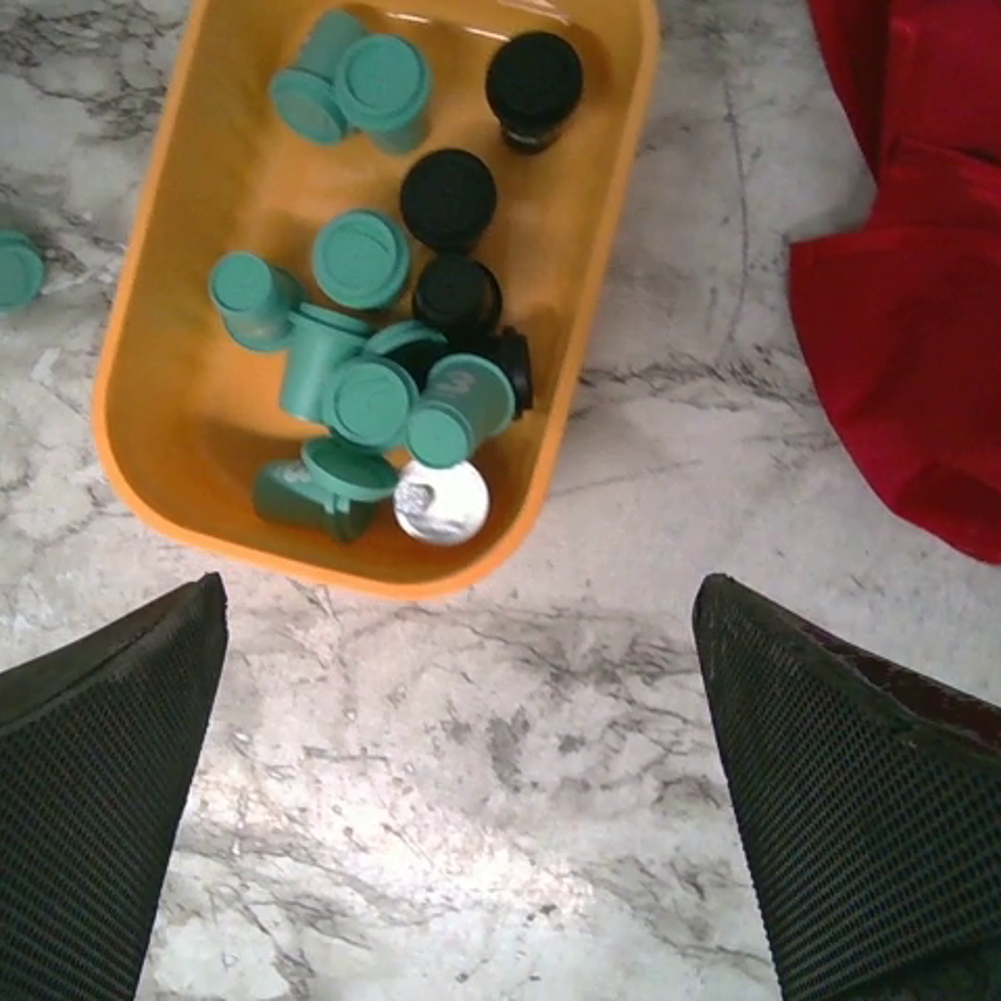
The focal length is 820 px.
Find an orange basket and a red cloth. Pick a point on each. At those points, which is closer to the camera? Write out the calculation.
Orange basket: at (186, 416), depth ≈ 33.8 cm
Red cloth: at (964, 328), depth ≈ 29.9 cm
Comparison: 29.9 < 33.8
Answer: red cloth
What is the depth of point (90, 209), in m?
0.36
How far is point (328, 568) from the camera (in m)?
0.28
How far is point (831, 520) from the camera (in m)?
0.33
